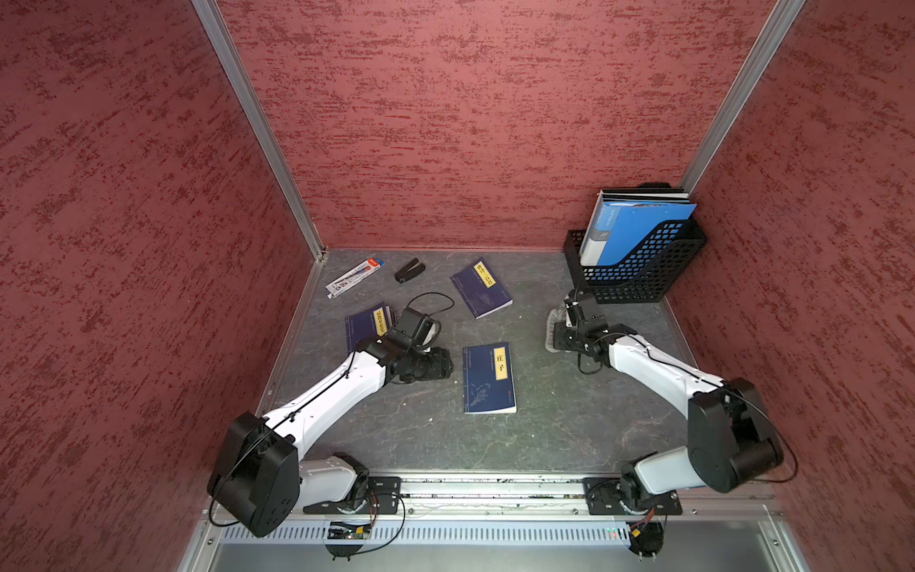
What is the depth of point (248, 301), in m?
0.878
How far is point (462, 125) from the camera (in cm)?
90.9
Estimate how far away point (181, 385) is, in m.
0.677
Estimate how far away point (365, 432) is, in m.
0.844
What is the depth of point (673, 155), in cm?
98.6
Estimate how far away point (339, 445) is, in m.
0.826
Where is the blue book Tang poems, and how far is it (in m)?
(482, 290), 1.112 m
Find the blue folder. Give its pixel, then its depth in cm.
(617, 232), 97.2 cm
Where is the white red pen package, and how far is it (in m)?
(368, 266), 1.165 m
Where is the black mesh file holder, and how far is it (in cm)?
(655, 275), 100.0 cm
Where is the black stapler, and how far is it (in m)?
(415, 267), 1.159 m
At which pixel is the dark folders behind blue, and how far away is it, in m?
(644, 191), 1.071 m
